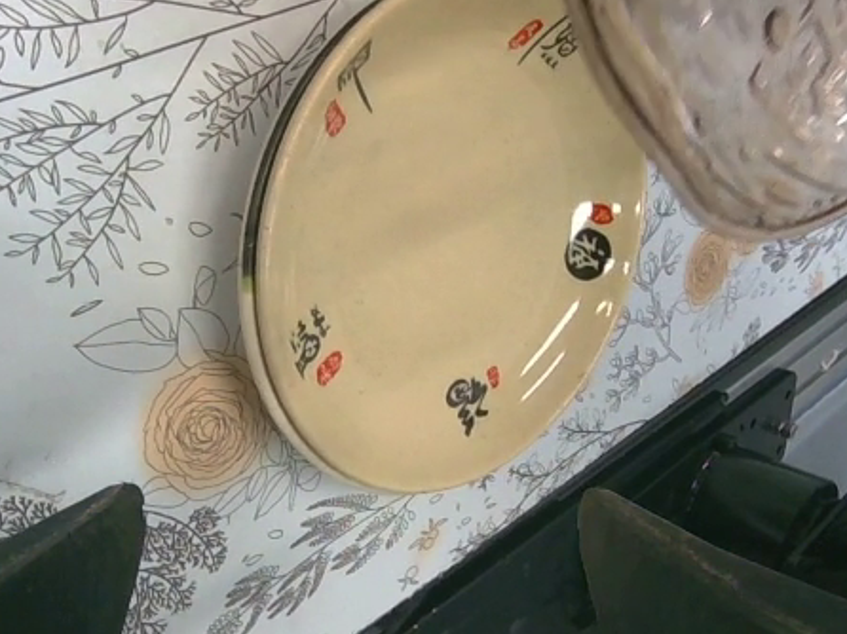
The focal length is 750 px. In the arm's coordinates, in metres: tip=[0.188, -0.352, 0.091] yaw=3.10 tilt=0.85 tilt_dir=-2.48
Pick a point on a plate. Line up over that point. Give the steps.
Plate: pixel (443, 224)
Going straight down, the gripper lands at: (186, 409)
Gap right in the picture ≈ 0.081 m
Gap up in the picture ≈ 0.044 m
Picture right, in the arm's axes = (cos(yaw), sin(yaw)) = (cos(3.10), sin(3.10)) = (-0.999, 0.042)
Picture up, in the arm's axes = (-sin(yaw), cos(yaw)) = (-0.042, -0.999)
Move = gap right · picture right + gap up · picture up = 0.081 · (-0.999, 0.042) + 0.044 · (-0.042, -0.999) = (-0.083, -0.041) m
Goal = tip + move = (0.188, -0.352) + (-0.083, -0.041) = (0.105, -0.393) m
Distance to move = √((-0.083)² + (-0.041)²) = 0.093 m
Already lined up (within 0.02 m)? 0.093 ≥ 0.02, so no
